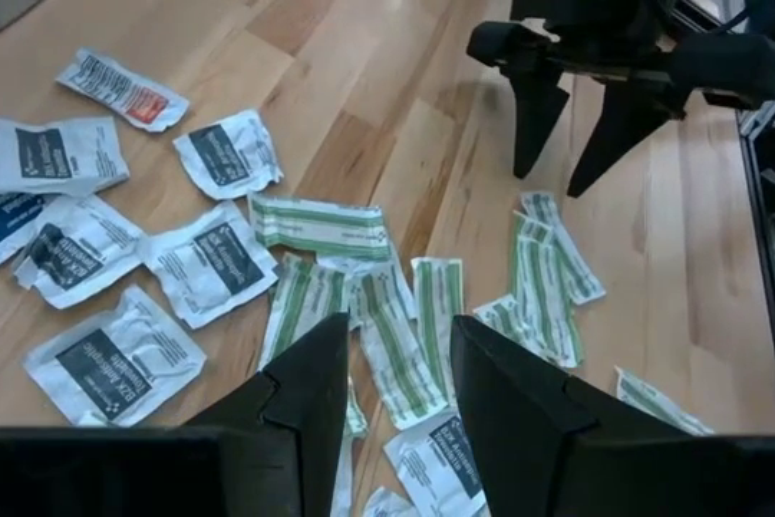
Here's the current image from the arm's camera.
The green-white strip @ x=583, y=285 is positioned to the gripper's right.
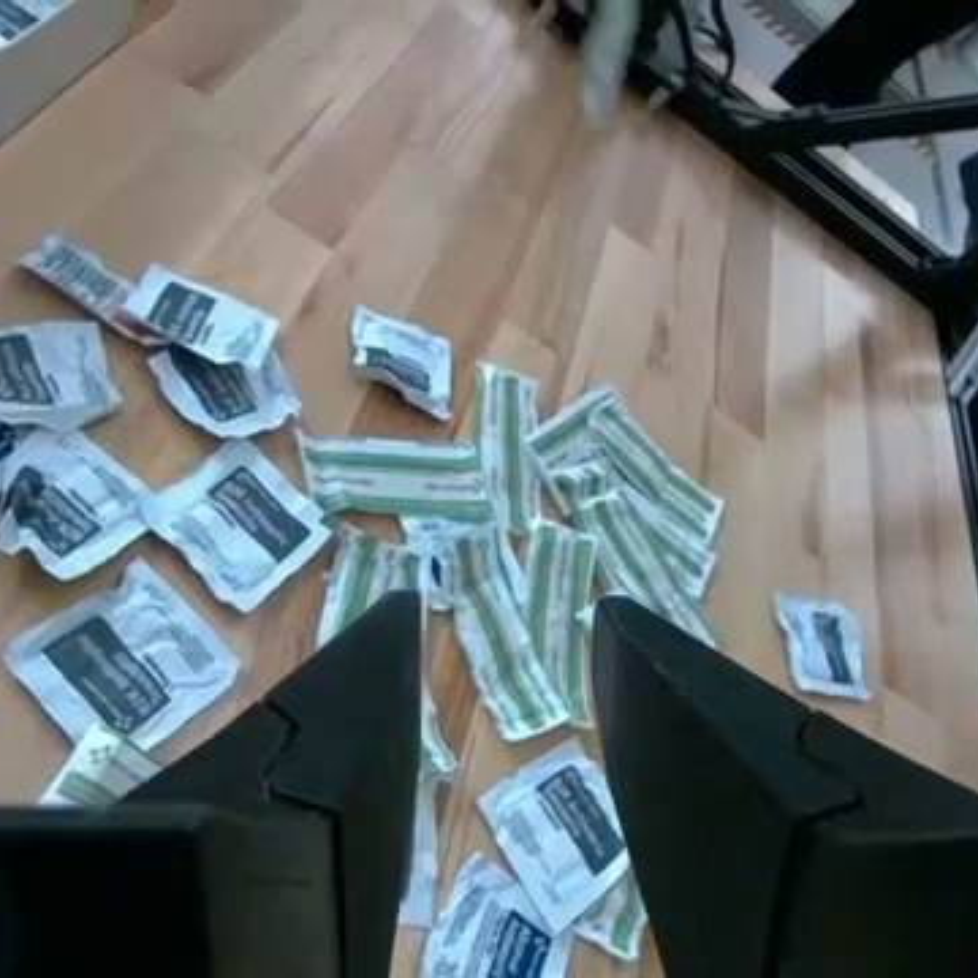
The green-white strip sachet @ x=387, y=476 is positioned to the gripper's left.
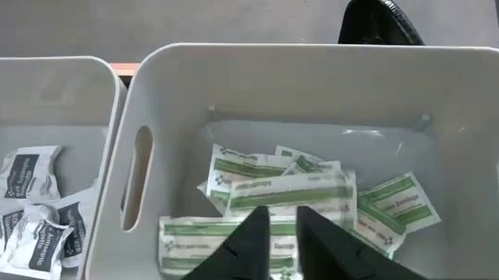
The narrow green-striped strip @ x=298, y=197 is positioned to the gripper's right.
